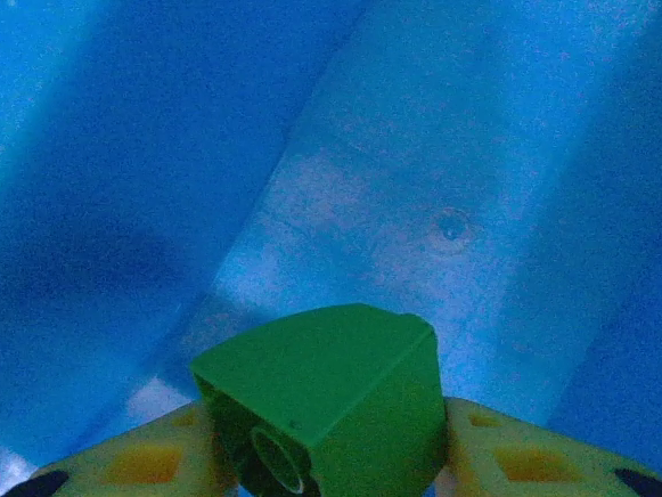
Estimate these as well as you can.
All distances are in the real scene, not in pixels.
**Give me the direct distance from pixel (327, 349) to pixel (46, 239).**
45 millimeters

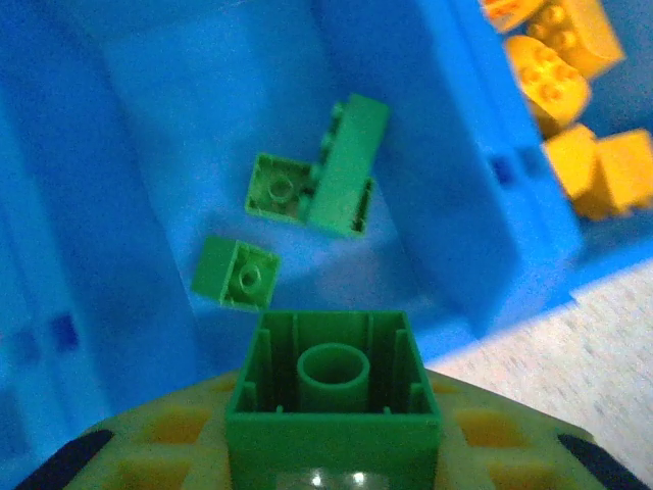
**Give me the direct distance from pixel (441, 473) to pixel (364, 88).**
187 millimeters

